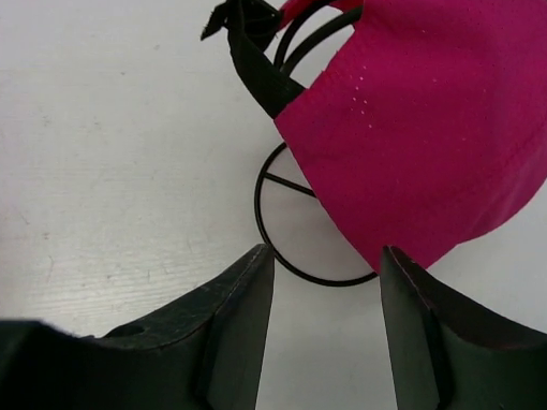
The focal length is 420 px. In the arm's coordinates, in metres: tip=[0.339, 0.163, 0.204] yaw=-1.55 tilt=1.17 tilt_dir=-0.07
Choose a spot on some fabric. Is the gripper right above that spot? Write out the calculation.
Fabric: pixel (428, 132)
Where the gripper would land: (269, 289)
Offset right in the image ≈ 0.038 m
Offset up in the image ≈ 0.041 m
Image right, in the arm's axes = (cos(yaw), sin(yaw)) = (cos(-1.55), sin(-1.55)) = (0.021, -1.000)
Image up, in the arm's axes = (-sin(yaw), cos(yaw)) = (1.000, 0.021)
Move = offset right × image right + offset up × image up = 0.038 × (0.021, -1.000) + 0.041 × (1.000, 0.021) = (0.042, -0.037) m
Goal = tip + move = (0.339, 0.163) + (0.042, -0.037) = (0.381, 0.126) m
Length of the move = √(0.042² + (-0.037)²) = 0.056 m
Lined up (within 0.02 m)? 0.056 ≥ 0.02, so no
